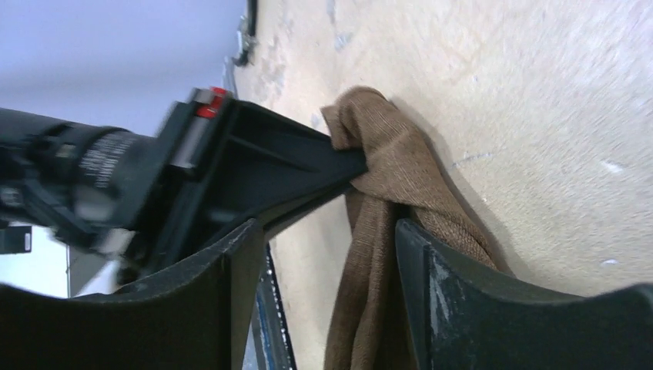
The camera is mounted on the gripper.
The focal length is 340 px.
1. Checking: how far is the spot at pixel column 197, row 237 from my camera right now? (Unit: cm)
14.5 centimetres
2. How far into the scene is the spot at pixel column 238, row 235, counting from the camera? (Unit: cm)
11.9 centimetres
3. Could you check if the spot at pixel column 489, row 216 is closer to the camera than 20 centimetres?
Yes
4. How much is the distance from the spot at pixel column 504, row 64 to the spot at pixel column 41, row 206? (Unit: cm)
20.3 centimetres
